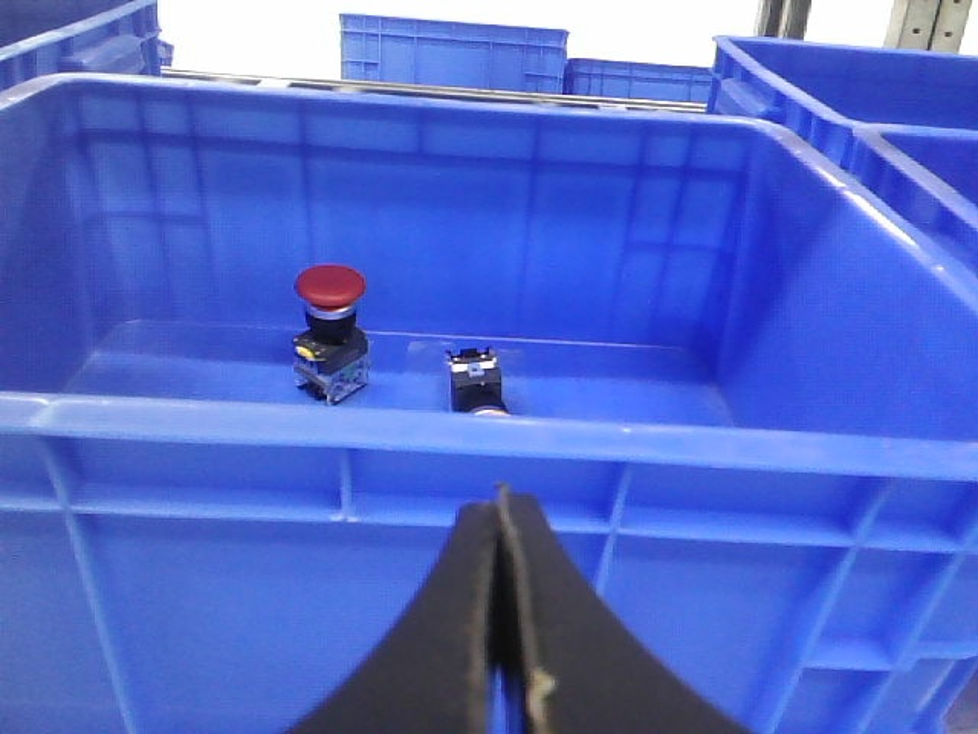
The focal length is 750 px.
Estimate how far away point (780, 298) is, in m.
0.40
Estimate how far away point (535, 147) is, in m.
0.43
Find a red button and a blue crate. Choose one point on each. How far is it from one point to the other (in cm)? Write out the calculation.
Red button: pixel (330, 286), depth: about 40.0 cm
Blue crate: pixel (385, 49), depth: about 106.2 cm
Difference in the image plane: about 39.6 cm
Depth difference = 106.2 - 40.0 = 66.2 cm
Distance = sqrt(difference in the image plane^2 + depth difference^2) = sqrt(39.6^2 + 66.2^2) = 77.1 cm
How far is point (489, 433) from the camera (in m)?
0.17
